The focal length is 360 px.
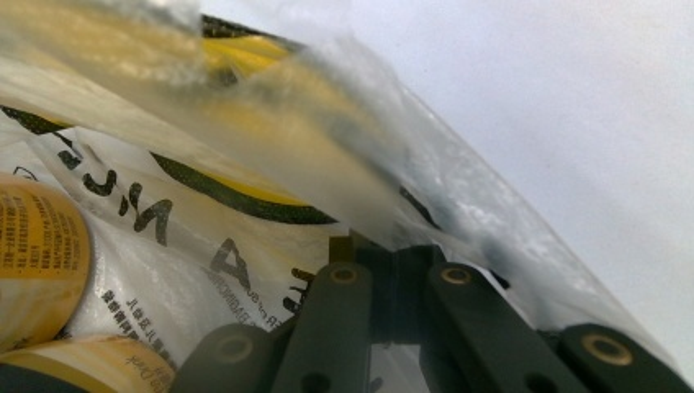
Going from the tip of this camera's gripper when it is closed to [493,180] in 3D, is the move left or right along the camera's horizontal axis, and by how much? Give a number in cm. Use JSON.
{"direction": "right", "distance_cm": 3.3}

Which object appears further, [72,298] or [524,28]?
[524,28]

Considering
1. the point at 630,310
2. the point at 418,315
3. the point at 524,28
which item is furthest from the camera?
the point at 524,28

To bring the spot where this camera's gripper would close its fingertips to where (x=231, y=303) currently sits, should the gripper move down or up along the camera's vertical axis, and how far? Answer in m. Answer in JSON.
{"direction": "down", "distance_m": 0.021}

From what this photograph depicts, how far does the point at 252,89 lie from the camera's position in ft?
0.35

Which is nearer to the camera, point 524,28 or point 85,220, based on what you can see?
point 85,220

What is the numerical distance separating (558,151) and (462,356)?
0.09 meters

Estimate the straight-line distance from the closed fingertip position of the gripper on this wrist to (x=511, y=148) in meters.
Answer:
0.05

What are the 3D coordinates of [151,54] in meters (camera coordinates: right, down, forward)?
(-0.061, -0.044, 0.110)

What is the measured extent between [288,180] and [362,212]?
22 mm

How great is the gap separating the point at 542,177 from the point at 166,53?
0.414ft

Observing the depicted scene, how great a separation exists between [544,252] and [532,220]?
0.01m

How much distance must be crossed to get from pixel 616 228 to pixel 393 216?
73 mm

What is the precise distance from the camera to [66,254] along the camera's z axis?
102 millimetres

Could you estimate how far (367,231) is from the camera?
0.300ft

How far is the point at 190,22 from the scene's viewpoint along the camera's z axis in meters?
0.12

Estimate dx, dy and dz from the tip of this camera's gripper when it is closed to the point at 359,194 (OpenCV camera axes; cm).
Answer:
(-0.5, -0.7, -1.6)

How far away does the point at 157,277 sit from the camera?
91mm

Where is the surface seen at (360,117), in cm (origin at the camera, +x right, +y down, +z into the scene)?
(0.4, -2.3, 10.4)

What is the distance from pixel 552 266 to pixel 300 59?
92 mm

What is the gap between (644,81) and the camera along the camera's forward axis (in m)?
0.12

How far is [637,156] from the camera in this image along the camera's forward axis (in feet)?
0.38

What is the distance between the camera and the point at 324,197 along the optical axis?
9.6cm

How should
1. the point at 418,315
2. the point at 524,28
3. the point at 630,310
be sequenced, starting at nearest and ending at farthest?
the point at 418,315 < the point at 630,310 < the point at 524,28

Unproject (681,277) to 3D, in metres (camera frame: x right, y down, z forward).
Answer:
(0.100, 0.024, 0.105)

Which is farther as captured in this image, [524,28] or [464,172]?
[524,28]

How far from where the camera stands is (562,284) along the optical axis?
86 millimetres
